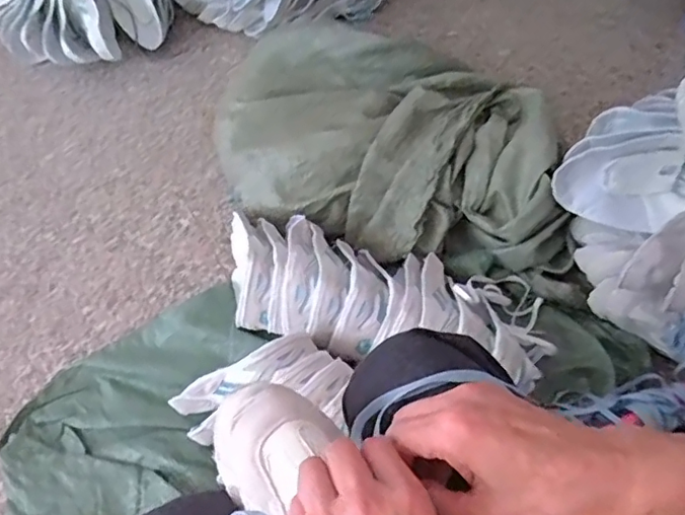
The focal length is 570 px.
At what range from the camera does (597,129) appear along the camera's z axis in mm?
941

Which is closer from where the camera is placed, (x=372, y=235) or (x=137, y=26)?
(x=372, y=235)

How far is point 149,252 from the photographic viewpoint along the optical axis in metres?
1.038

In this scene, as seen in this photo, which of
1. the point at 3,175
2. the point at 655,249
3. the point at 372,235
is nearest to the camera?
the point at 655,249

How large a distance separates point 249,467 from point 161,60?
47.71 inches

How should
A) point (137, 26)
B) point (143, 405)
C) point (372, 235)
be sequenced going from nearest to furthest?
point (143, 405) → point (372, 235) → point (137, 26)

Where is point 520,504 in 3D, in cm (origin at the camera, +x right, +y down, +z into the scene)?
(8.8, 12.2, 28.3)

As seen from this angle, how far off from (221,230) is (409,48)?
49.7 centimetres

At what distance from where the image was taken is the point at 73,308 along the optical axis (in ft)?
3.231

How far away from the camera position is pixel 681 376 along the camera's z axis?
88.0 cm

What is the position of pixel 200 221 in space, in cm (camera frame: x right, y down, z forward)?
(-26.9, -6.8, 108.1)

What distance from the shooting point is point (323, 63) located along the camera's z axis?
0.999 m

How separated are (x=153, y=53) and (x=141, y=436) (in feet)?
3.054

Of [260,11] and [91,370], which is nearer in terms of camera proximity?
[91,370]

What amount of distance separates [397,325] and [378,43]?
55.9 cm

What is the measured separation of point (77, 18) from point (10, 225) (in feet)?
1.614

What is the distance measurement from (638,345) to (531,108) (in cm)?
41.8

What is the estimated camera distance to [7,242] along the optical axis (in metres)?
1.074

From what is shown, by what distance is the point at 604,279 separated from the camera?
0.923 m

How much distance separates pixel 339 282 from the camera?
82.8 cm

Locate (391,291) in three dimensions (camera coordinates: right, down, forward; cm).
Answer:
(7.1, 4.9, 82.3)

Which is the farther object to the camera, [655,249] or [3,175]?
[3,175]

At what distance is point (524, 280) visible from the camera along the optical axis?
3.083 ft
